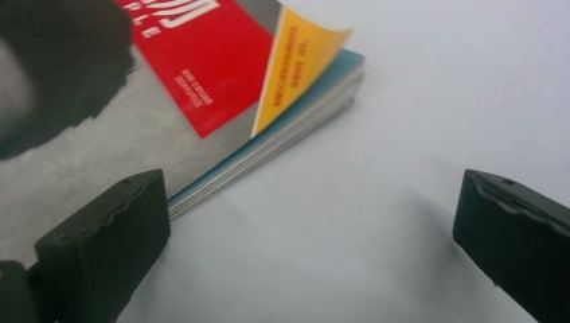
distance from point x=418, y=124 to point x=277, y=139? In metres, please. 0.058
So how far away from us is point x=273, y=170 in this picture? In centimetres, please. 10.9
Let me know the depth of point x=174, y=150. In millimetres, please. 111
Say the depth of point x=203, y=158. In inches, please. 4.3
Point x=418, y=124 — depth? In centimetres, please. 11.8
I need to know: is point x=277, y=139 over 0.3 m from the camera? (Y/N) N.
